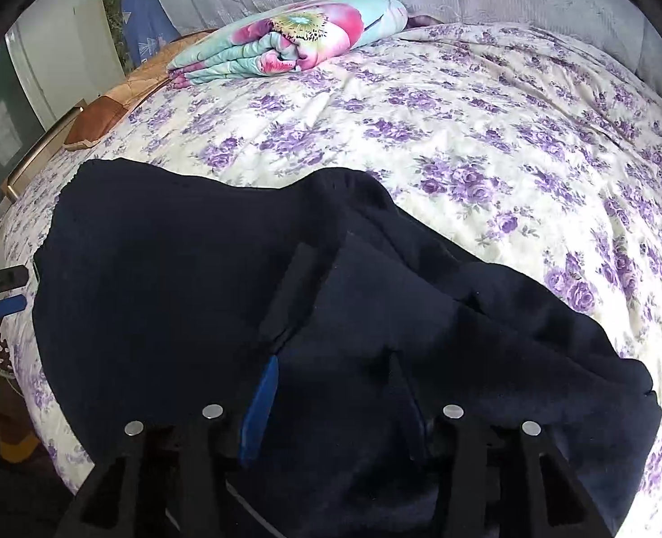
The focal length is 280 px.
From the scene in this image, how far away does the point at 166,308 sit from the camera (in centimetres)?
12.9

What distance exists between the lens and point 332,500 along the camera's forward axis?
3.12 inches

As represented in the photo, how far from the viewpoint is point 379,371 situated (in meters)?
0.11

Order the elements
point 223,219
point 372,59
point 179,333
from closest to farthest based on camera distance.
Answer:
1. point 179,333
2. point 223,219
3. point 372,59

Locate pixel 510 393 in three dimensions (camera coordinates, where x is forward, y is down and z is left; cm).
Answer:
(9.3, 5.3, -7.9)

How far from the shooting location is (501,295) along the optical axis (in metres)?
0.11

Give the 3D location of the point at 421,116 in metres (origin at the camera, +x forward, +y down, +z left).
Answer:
(0.250, -0.163, -0.095)

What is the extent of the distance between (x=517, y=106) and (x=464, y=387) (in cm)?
39.7

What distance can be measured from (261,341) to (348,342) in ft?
0.13

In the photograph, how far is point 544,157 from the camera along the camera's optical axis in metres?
0.20

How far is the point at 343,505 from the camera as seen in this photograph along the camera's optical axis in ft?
0.26

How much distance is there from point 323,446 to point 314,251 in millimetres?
89

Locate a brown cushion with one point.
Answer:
(106,113)

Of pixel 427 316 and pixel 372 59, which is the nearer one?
pixel 427 316

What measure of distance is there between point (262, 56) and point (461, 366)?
0.48 metres

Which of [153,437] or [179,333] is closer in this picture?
[153,437]

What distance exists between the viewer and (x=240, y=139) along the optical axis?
0.25 metres

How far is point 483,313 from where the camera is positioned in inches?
4.41
